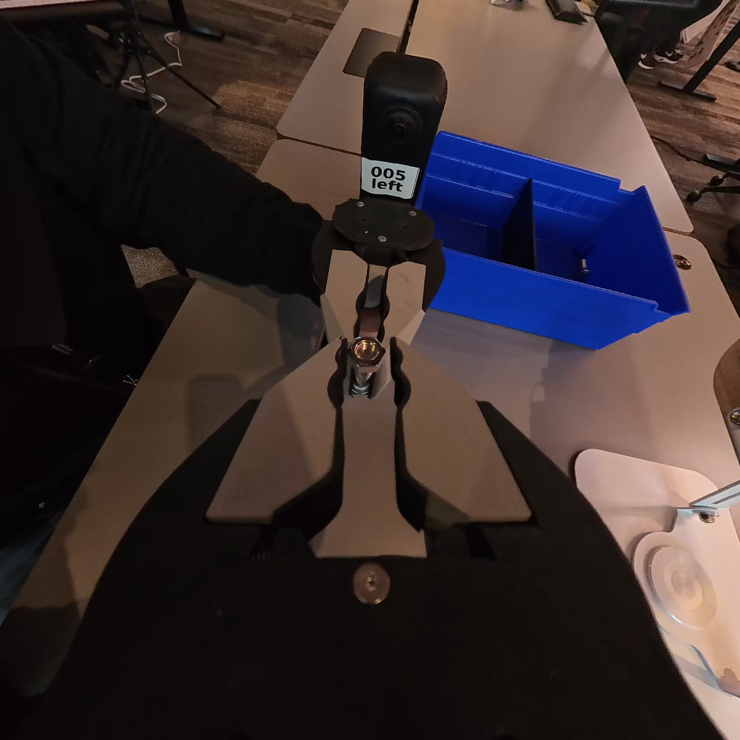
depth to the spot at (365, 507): 28.2 cm
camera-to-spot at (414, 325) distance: 18.6 cm
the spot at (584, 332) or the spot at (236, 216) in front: The spot at (236, 216)
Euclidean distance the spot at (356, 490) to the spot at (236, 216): 29.7 cm
